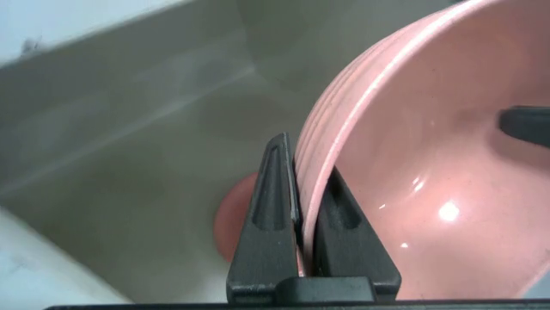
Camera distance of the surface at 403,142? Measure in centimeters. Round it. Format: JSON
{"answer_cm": 15}
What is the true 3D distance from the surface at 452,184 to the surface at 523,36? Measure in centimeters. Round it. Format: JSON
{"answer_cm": 8}
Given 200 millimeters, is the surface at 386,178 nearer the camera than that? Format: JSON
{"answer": true}
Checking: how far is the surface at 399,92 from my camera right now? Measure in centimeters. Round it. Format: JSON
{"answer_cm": 13}
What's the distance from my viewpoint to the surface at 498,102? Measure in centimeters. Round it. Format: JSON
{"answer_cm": 13}
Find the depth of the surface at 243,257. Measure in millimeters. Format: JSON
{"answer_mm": 68}
